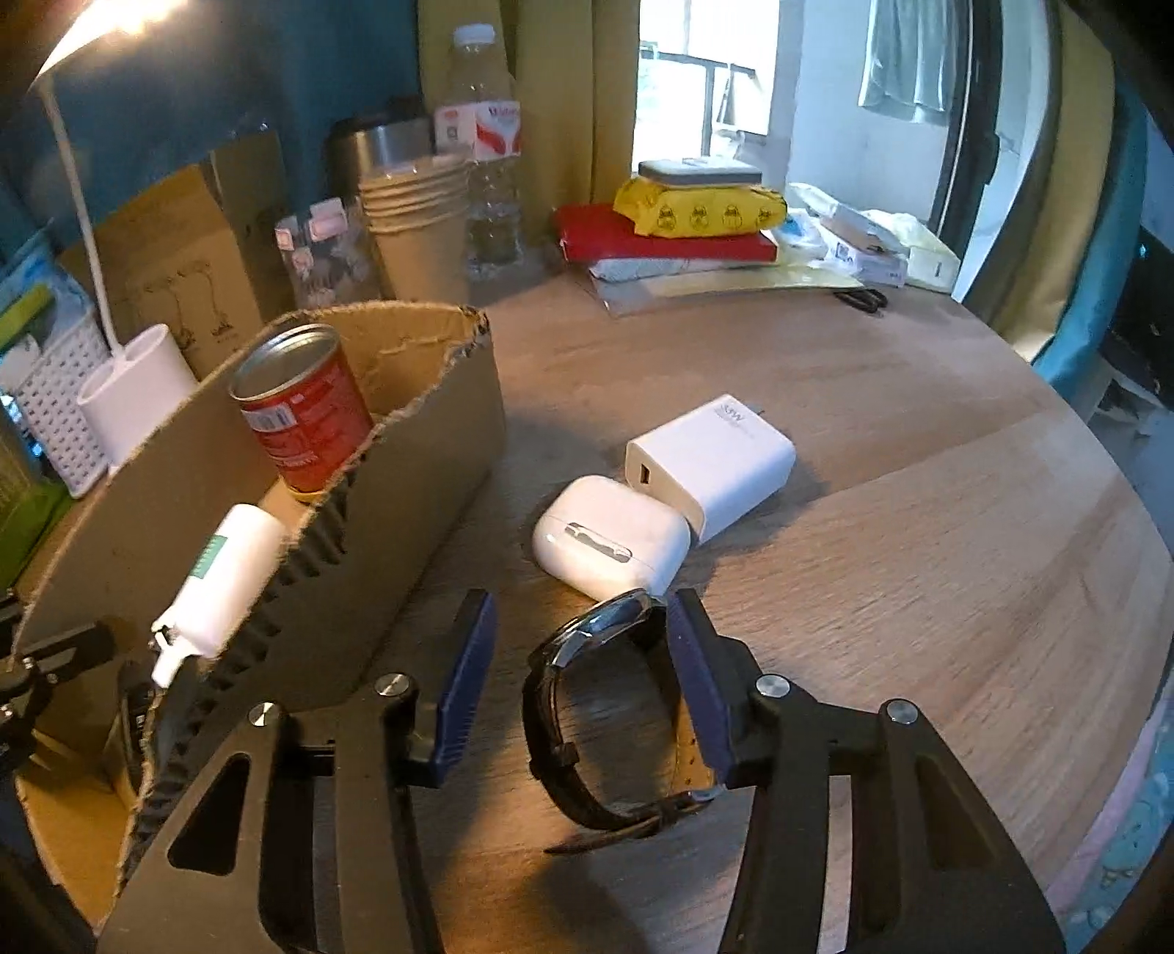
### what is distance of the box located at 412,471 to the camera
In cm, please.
13.5 centimeters

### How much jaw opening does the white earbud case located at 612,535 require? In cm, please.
5.0 centimeters

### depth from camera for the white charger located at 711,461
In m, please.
0.166 meters

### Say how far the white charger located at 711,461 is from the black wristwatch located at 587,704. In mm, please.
98 millimeters

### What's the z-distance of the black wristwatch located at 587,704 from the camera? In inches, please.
5.3 inches

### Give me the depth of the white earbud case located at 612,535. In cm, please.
15.4 centimeters

